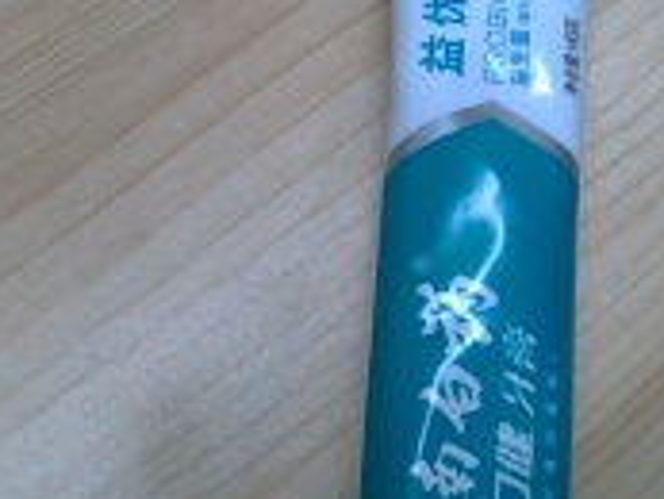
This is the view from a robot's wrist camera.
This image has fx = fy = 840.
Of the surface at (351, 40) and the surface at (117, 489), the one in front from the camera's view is the surface at (117, 489).
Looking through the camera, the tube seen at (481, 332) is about 137 millimeters away.
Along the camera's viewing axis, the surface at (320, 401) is 156 millimeters out.
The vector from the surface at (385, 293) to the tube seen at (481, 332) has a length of 17 millimeters.
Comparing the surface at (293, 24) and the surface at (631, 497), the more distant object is the surface at (293, 24).
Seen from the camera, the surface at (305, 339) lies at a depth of 159 millimeters.
